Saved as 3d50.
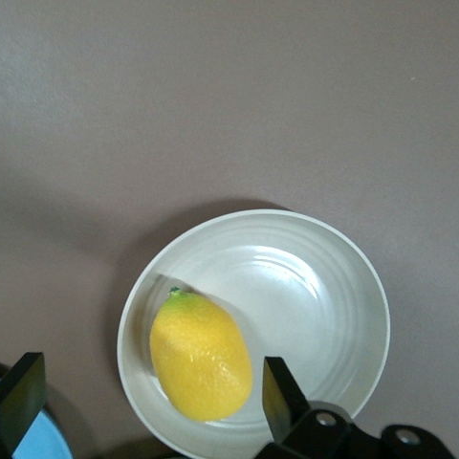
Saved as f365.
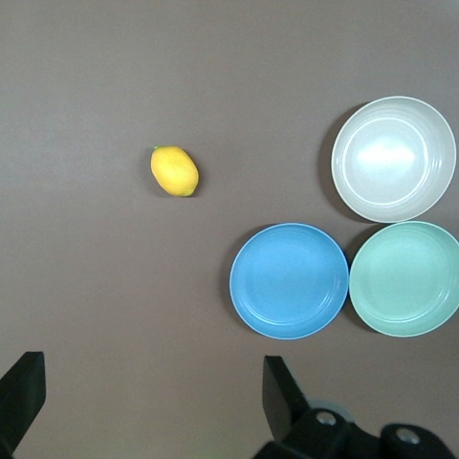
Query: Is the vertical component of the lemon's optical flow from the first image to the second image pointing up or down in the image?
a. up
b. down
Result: a
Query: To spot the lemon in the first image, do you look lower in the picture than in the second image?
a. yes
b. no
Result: a
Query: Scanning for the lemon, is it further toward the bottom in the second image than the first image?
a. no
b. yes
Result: a
